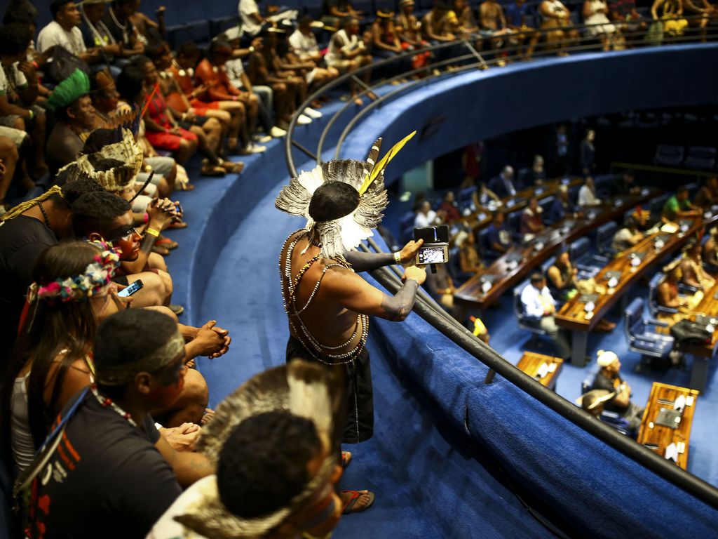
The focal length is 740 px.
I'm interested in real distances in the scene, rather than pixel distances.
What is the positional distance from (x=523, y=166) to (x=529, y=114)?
4.74 metres

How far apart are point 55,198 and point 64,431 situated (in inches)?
66.8

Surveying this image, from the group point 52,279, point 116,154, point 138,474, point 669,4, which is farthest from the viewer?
point 669,4

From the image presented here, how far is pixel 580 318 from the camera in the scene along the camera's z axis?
938cm

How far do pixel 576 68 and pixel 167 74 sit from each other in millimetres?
9127

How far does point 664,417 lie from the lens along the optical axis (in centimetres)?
708

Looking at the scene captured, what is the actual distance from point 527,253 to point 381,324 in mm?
7811

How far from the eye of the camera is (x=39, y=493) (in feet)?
6.37

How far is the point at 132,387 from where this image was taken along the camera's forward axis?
1.99m

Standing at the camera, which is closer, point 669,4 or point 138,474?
point 138,474

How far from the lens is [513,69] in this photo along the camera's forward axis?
12.7 metres

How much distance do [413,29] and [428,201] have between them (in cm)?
290

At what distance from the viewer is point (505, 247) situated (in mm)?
12148

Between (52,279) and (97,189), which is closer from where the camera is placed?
(52,279)

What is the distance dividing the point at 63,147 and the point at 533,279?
6736 millimetres

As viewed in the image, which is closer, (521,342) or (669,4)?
(521,342)

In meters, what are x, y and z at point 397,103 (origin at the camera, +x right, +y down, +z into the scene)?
(0.52, -2.25, 10.02)

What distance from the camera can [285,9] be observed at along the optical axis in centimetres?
1133

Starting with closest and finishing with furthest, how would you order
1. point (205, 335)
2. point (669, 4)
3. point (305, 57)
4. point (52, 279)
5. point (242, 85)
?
1. point (52, 279)
2. point (205, 335)
3. point (242, 85)
4. point (305, 57)
5. point (669, 4)

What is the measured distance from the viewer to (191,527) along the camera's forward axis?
1563 millimetres

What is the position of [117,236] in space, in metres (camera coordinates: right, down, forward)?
(-1.04, -0.14, 3.19)

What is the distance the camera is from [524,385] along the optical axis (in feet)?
8.63

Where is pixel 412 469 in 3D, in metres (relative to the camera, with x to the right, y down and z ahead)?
(0.24, 0.89, 3.29)
